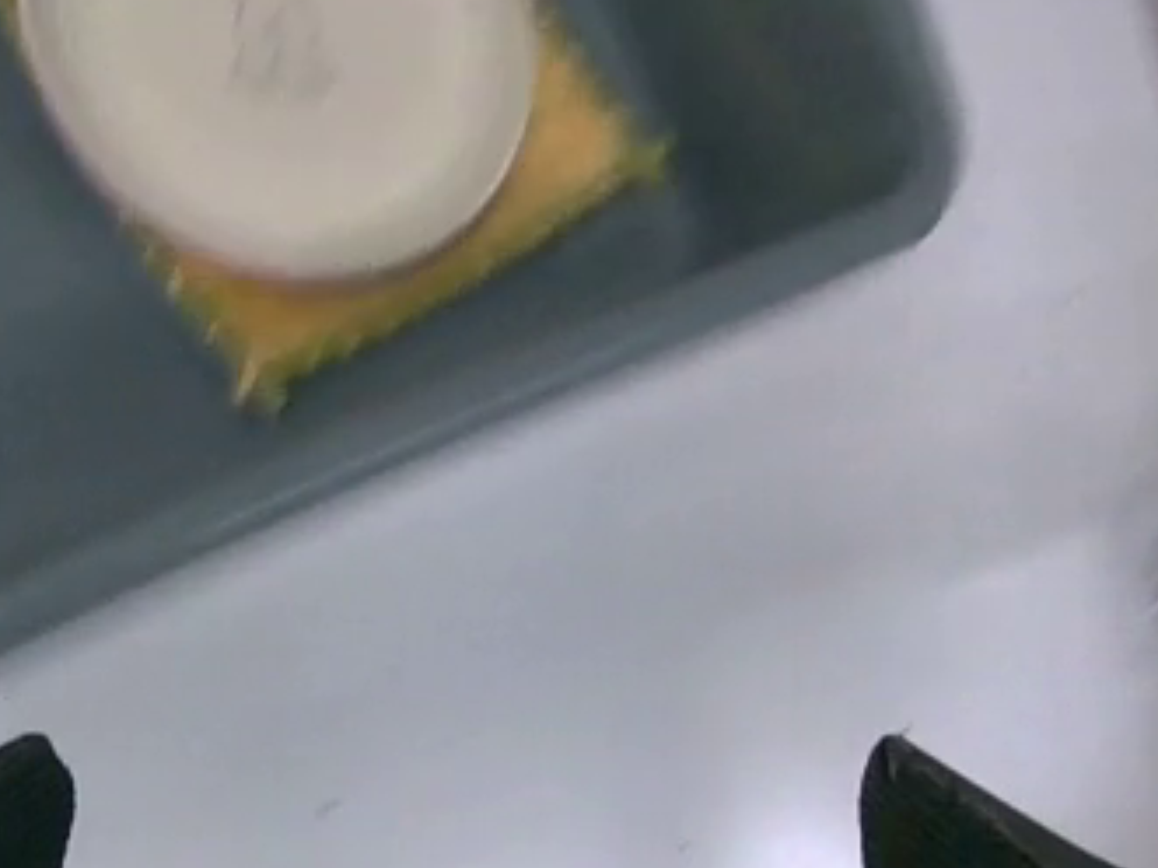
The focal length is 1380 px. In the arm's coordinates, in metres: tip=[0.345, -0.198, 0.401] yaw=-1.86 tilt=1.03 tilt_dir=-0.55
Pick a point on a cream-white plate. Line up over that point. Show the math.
Cream-white plate: pixel (281, 43)
Going straight down, the gripper lands at: (77, 737)
Offset right in the picture ≈ 0.059 m
Offset up in the picture ≈ 0.264 m
Picture right, in the arm's axes = (cos(yaw), sin(yaw)) = (cos(-1.86), sin(-1.86)) = (-0.285, -0.958)
Picture up, in the arm's axes = (-sin(yaw), cos(yaw)) = (0.958, -0.285)
Move = offset right × picture right + offset up × picture up = 0.059 × (-0.285, -0.958) + 0.264 × (0.958, -0.285) = (0.236, -0.132) m
New position = tip + move = (0.345, -0.198) + (0.236, -0.132) = (0.581, -0.330) m
Distance to move = √(0.236² + (-0.132)²) = 0.270 m
Lined up before moving (within 0.02 m)? 0.270 ≥ 0.02, so no
